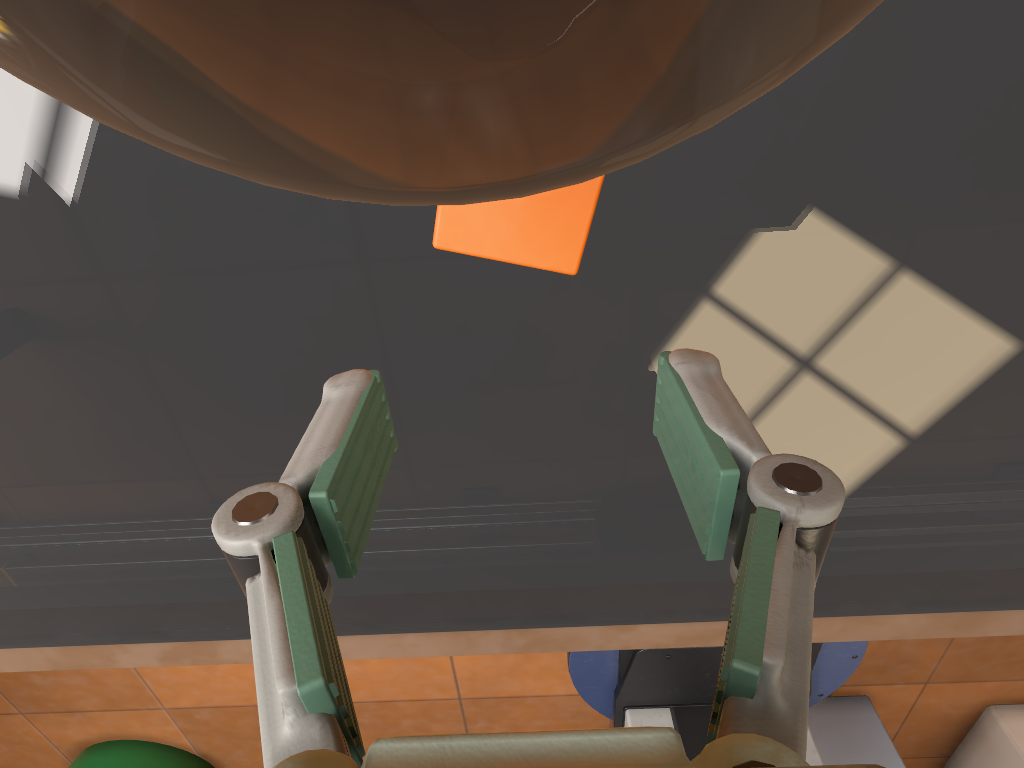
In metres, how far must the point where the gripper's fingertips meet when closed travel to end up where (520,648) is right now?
0.379

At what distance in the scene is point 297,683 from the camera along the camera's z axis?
0.238 ft

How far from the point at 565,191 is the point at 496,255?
0.119 feet

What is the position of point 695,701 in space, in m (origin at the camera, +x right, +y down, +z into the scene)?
(0.282, 0.488, 0.866)

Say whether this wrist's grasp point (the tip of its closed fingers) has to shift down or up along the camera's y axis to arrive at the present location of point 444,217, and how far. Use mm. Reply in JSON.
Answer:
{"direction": "up", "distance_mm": 74}

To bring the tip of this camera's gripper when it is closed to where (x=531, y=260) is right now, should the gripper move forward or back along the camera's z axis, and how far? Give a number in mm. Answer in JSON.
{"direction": "forward", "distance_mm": 91}

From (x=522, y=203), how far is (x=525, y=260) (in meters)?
0.023

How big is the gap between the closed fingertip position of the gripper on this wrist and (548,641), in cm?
37.1

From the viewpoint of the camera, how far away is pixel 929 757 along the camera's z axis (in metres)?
1.486

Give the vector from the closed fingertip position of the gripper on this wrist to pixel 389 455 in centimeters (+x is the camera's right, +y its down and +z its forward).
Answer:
(-3.3, 0.9, 0.5)

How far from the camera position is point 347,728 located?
0.262 feet

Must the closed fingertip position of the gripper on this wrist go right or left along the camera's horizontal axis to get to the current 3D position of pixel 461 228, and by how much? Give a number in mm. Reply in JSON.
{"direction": "left", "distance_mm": 22}

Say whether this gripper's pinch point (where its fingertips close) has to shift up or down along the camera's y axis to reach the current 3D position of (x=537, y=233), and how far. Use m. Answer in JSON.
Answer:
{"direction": "up", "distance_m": 0.068}

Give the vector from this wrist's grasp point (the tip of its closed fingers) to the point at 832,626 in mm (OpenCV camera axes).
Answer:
(247, 179, 302)

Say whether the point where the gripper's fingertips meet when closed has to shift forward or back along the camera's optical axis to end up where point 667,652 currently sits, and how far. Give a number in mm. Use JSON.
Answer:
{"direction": "forward", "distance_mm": 661}

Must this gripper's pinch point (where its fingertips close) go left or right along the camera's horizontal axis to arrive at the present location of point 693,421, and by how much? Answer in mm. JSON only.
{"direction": "right", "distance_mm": 34}

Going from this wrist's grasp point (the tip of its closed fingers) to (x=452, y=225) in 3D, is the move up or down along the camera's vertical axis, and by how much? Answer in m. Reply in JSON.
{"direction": "up", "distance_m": 0.071}

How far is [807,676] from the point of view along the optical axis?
76 mm

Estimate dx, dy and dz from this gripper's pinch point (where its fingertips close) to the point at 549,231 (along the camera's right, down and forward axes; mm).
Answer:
(12, -69, 85)

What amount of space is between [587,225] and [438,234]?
5.8cm
